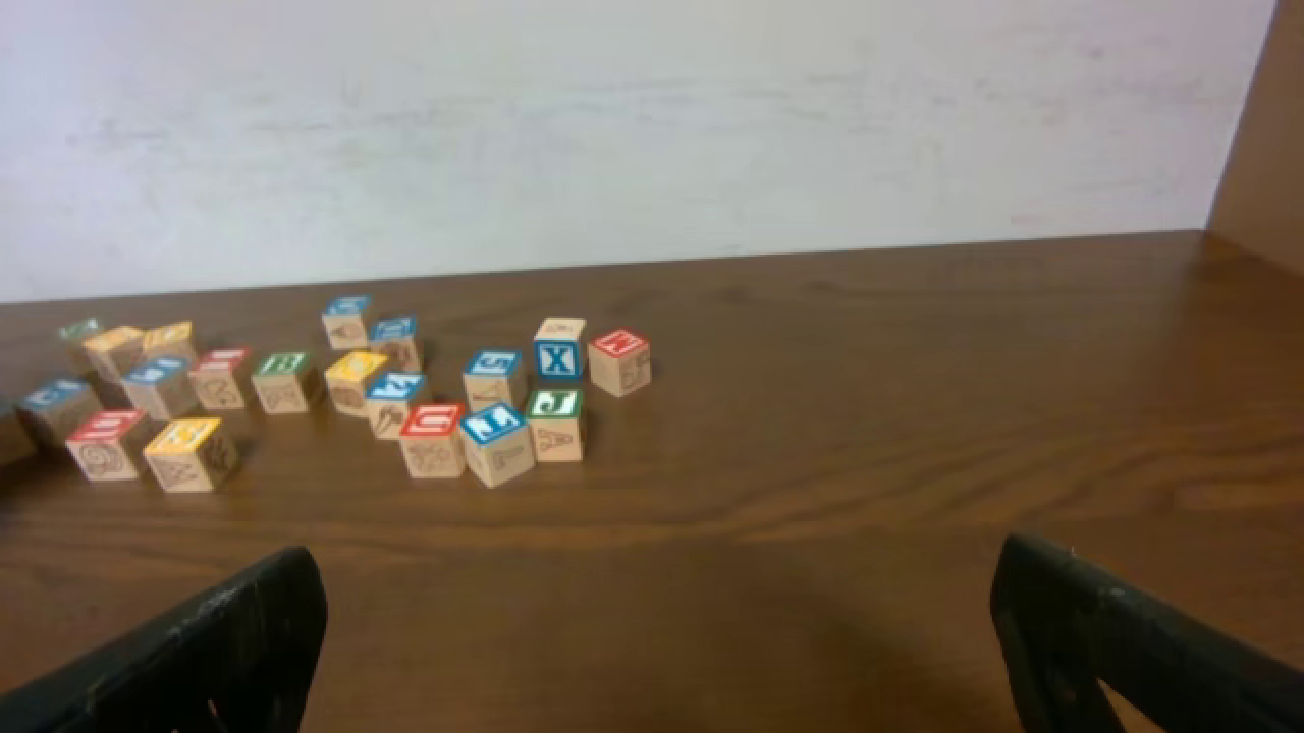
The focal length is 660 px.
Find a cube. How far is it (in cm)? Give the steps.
Position in the image: (432, 446)
Edge pixels: (432, 406), (432, 477)
Span in pixels = 477 − 406 = 71 px
Physical span ≈ 4.0 cm
Distance from the camera = focal length × physical span ÷ span in pixels = 660 × 4.0 ÷ 71 = 37.2 cm
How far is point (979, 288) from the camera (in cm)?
53.3
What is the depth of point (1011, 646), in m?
0.092
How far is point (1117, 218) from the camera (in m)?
0.614
